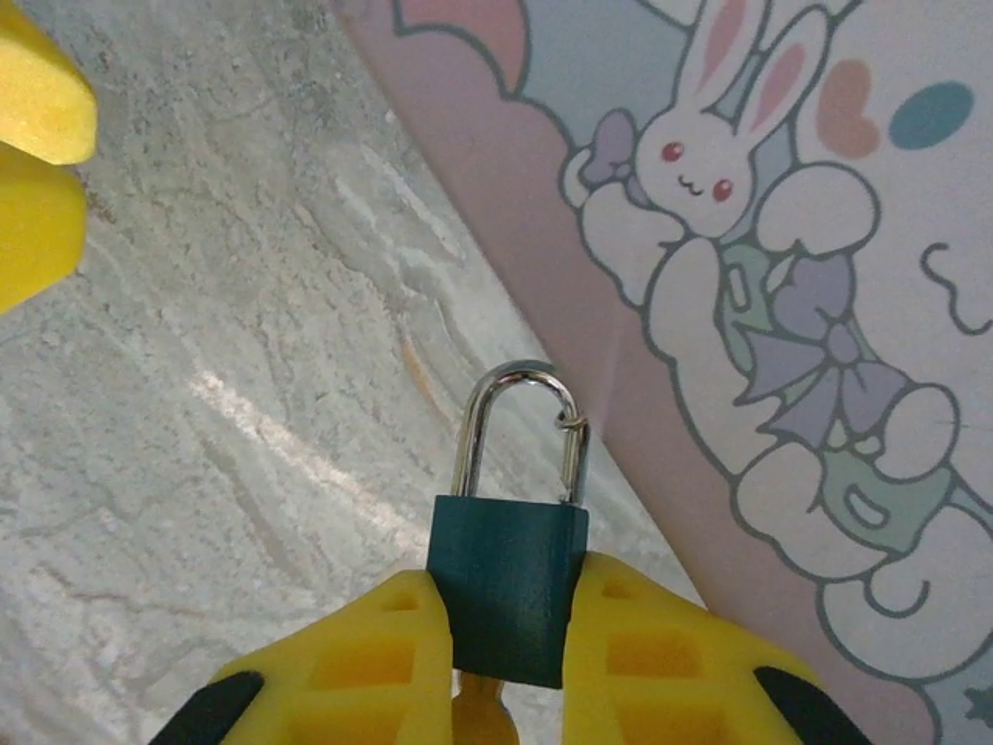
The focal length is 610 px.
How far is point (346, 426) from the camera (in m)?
0.150
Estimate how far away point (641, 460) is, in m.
0.145
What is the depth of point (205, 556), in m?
0.159
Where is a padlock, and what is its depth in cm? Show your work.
Position in the image: (505, 559)
Edges: (434, 506), (587, 532)
Span in the image = √((587 - 434)² + (532 - 506)²) = 155 px
True span ≈ 2.3 cm
Depth = focal length · true span / span in the image = 610 · 2.3 / 155 = 9.1 cm
